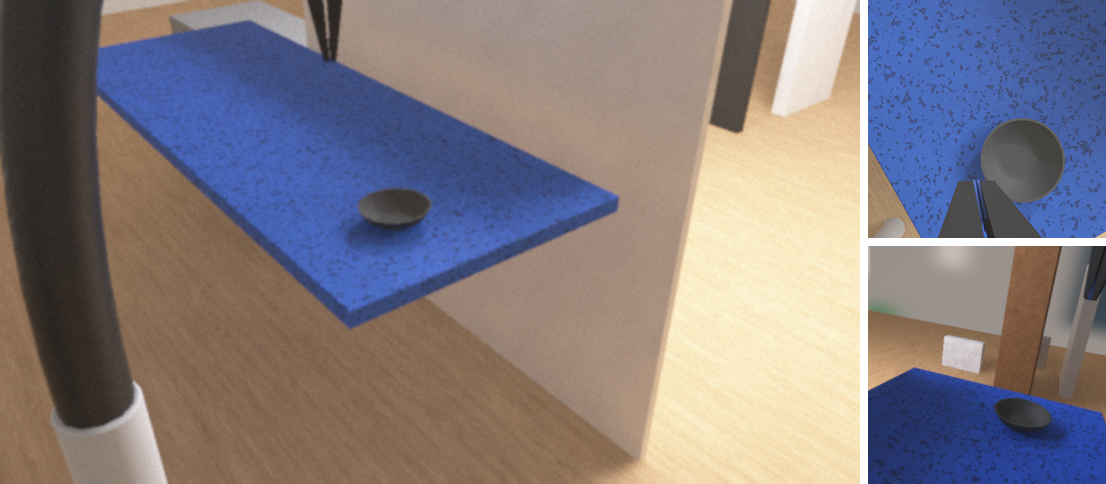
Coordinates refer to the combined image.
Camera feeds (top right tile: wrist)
Q: How far from the camera would you say the bowl seen at [1023, 159] is?
A: 0.370 m
Q: Which way, and how far, should the hand shift sideways to be centered on the bowl seen at [1023, 159]?
A: Right by 0.088 m
